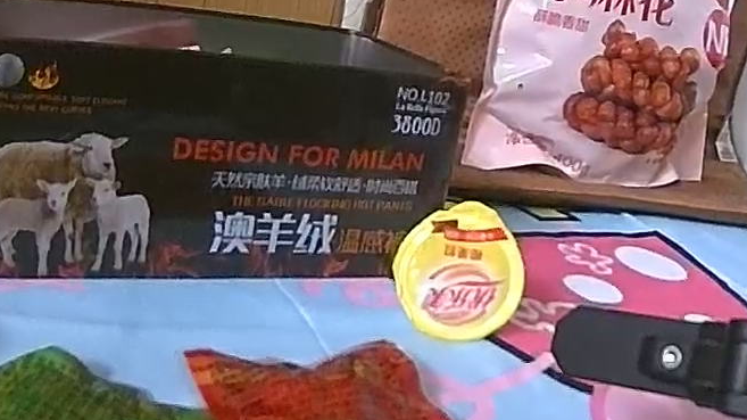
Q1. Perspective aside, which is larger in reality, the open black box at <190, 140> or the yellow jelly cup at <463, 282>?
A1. The open black box.

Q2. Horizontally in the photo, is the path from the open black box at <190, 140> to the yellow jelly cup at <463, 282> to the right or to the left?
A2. Right.

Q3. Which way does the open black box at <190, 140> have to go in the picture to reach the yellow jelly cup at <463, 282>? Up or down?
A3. Down.

